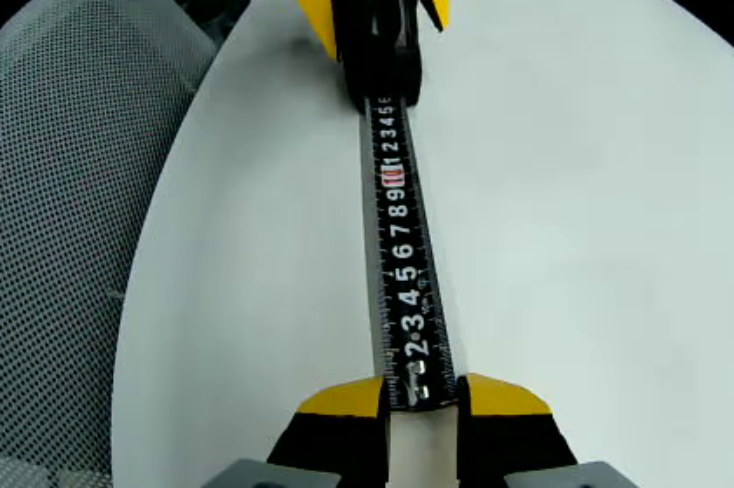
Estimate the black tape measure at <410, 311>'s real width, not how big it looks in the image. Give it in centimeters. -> Looks like 2.3 centimeters.
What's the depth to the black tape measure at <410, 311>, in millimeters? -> Looks like 130 millimeters.
